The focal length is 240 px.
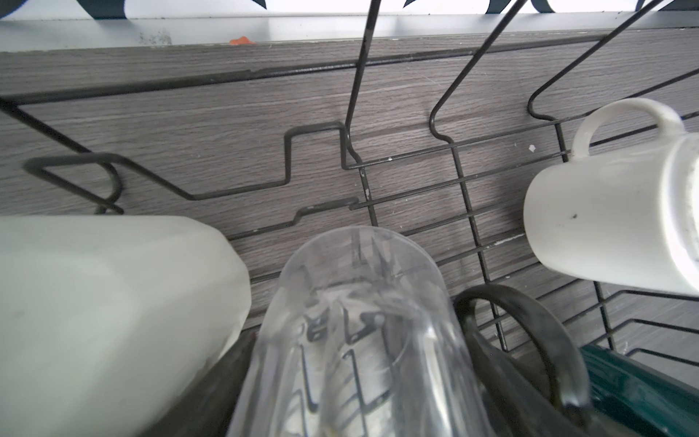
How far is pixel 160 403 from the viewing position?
0.202 ft

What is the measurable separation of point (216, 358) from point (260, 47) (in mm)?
186

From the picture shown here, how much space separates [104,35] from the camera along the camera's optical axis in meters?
0.17

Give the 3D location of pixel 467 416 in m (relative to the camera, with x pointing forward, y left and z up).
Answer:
(0.064, -0.029, -0.051)

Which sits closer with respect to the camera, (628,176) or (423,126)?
(628,176)

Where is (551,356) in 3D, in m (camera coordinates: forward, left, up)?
(0.093, -0.074, -0.053)

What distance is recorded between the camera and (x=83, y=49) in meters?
0.15

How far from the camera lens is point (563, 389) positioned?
0.09 meters

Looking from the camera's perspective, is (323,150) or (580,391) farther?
(323,150)

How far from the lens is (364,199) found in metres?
0.18

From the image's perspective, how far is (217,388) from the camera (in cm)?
7.0

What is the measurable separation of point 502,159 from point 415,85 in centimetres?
9.8

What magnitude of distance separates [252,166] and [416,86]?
142mm

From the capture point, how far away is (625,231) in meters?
0.13

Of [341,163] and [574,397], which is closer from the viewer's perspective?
[574,397]

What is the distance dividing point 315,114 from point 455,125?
117 mm

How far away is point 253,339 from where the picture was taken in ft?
0.30
